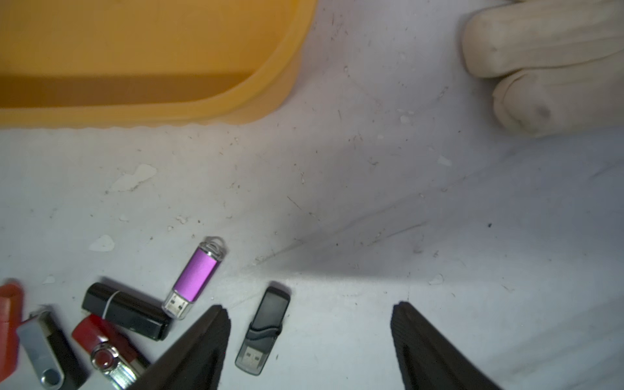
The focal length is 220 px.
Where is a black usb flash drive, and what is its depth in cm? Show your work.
Pixel: (265, 329)
Edges: (250, 322), (279, 335)
Apparent size = sqrt((279 - 250)^2 + (335 - 322)^2) = 32 px
Actual size ≈ 2.0 cm
Depth = focal length * actual size / apparent size = 220 * 2.0 / 32 = 13.8 cm
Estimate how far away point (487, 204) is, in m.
0.142
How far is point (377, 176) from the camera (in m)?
0.143
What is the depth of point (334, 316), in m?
0.149
